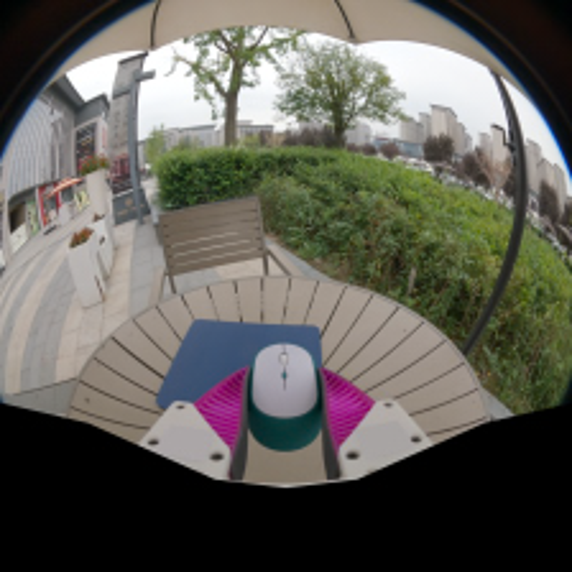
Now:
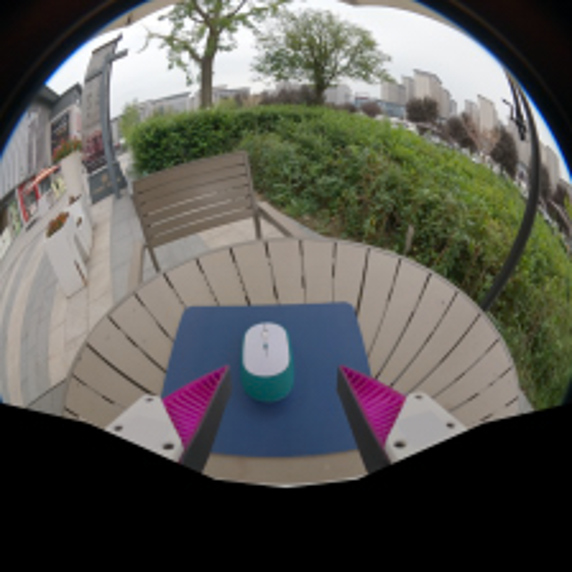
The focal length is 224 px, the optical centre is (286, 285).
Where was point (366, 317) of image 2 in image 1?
[328, 338]
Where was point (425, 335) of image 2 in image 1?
[379, 355]
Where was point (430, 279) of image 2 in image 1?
[397, 311]
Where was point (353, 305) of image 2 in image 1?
[320, 327]
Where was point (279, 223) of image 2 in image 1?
[282, 264]
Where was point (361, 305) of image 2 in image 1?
[327, 328]
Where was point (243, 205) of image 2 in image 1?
[255, 246]
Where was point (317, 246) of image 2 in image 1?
[303, 283]
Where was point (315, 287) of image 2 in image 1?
[293, 313]
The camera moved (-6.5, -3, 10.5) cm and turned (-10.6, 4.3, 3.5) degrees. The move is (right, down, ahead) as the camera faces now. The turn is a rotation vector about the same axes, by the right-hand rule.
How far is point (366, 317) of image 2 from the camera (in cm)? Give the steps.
Same point in image 1: (328, 338)
Lens distortion: small
With the camera's turn undone = (328, 338) rotated by (10.6, -4.3, -3.5) degrees = (312, 293)
Disparity in x = 312 - 366 = -54 px
Pixels from centre = 312 - 286 = 26 px
Depth = (focal length * move right - pixels from centre * move ahead) / disparity = (224 * (-6.5) - 26 * 10.5) / (-54) = (-1456 - 273) / (-54) = -1729 / (-54) = 32.0 cm
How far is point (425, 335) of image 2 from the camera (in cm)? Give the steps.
Same point in image 1: (379, 355)
Lens distortion: too large to triangulate
Depth ~ 28.4 cm
